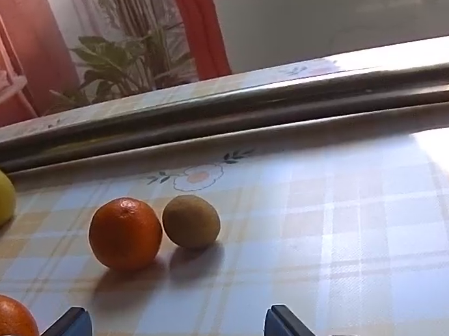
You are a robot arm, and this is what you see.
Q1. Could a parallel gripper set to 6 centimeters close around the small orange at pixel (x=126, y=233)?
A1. Yes

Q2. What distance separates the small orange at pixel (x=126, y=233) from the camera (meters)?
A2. Around 0.225 meters

